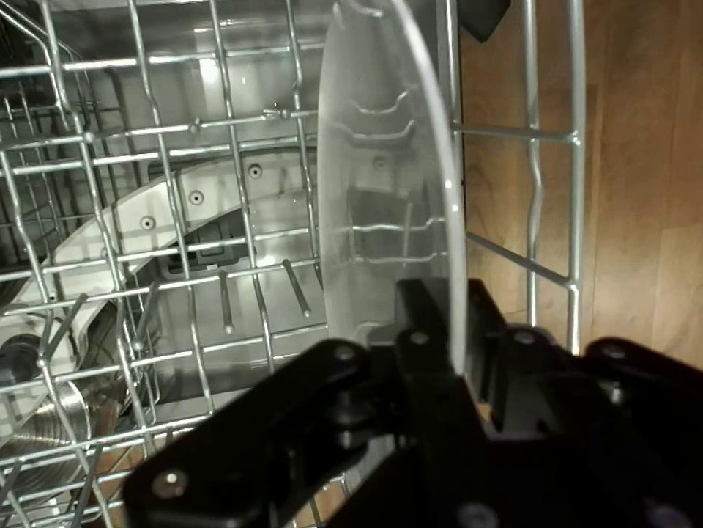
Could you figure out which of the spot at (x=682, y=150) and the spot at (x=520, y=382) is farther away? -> The spot at (x=682, y=150).
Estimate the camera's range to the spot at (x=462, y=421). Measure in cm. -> 9.2 cm.
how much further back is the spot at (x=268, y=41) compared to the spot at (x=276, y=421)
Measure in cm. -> 59.0 cm.
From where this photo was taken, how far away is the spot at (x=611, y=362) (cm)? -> 11.8 cm.
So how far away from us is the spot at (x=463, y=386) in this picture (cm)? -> 10.3 cm.
